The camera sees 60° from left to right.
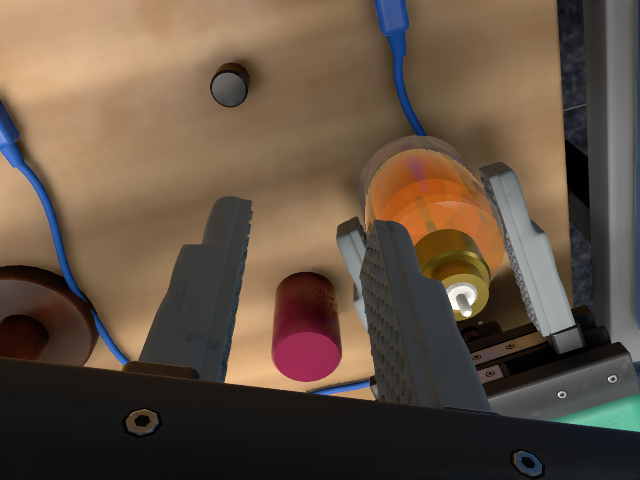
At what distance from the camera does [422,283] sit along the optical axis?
13.3 cm

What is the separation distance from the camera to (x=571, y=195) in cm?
40.3

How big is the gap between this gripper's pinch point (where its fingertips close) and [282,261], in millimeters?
132

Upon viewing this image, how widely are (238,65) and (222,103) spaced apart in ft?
0.062

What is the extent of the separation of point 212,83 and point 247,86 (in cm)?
1.5

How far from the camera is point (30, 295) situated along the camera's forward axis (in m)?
0.286

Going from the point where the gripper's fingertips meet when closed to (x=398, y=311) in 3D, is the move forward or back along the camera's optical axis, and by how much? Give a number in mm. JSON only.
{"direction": "back", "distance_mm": 42}

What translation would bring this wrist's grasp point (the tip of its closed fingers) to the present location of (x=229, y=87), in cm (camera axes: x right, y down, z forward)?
(-3.4, -6.4, 6.9)

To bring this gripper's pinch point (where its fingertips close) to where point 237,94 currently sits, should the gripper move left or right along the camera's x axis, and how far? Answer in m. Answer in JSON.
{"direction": "left", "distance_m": 0.031}

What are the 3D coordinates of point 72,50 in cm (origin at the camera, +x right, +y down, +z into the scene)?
(-10.6, -8.1, 23.9)

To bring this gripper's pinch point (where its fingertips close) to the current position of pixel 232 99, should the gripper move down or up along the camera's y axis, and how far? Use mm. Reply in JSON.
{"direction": "up", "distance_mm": 59}

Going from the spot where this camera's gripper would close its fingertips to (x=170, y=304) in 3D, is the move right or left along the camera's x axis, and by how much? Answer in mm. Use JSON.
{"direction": "left", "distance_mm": 26}

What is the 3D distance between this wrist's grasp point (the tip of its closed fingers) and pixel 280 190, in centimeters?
11.3

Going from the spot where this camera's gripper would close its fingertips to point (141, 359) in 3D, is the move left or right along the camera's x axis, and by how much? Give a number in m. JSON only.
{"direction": "left", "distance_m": 0.027}

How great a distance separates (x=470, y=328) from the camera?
0.961 ft

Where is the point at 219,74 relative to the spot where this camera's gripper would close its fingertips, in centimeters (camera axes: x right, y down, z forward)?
(-3.8, -6.8, 6.6)

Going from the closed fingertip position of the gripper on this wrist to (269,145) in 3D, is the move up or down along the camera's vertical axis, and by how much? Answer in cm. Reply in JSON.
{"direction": "up", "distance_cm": 4.4}

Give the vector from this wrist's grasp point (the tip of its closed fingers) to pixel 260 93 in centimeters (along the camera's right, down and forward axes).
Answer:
(-2.3, -6.5, 8.6)

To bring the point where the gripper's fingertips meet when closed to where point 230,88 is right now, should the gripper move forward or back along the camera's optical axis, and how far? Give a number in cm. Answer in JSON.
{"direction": "forward", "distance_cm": 6.9}

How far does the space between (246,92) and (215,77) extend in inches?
0.55
